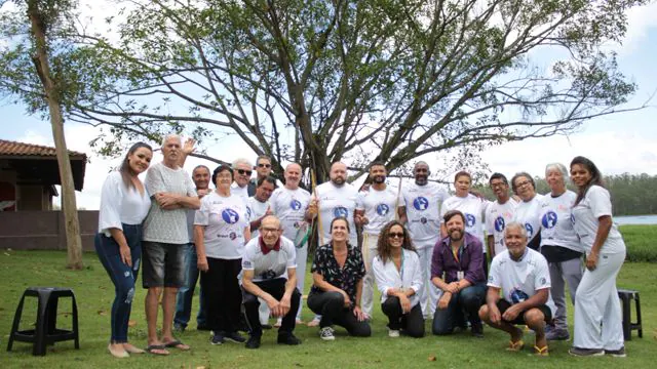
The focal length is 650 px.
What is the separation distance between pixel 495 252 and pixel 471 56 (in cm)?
1056

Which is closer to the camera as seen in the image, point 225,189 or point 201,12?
point 225,189

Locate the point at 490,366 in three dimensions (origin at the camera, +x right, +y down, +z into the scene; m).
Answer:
(1.31, 1.48, 5.25)

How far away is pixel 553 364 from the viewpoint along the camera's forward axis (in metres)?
5.34

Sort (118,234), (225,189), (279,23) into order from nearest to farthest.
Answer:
(118,234), (225,189), (279,23)

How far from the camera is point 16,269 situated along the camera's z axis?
42.7ft

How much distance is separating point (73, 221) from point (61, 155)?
5.26 ft

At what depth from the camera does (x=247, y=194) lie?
7.64 meters

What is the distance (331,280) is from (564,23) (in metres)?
13.6

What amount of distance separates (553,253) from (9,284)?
889cm

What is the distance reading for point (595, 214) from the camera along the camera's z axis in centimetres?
561

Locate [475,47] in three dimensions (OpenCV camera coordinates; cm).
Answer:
(398, -370, 1750)

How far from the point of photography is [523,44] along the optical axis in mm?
17969

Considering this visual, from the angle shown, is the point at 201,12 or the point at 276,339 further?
the point at 201,12

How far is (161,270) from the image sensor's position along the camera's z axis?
217 inches

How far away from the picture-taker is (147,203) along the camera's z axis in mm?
5438

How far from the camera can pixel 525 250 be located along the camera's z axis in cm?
590

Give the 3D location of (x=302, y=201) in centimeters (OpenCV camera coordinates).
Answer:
(-31, 20, 759)

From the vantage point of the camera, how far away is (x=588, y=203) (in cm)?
574

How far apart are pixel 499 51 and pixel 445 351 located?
13.2 metres

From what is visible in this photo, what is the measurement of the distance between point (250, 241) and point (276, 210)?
141cm

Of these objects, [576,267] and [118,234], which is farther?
[576,267]

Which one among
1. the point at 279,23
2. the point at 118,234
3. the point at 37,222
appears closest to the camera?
the point at 118,234
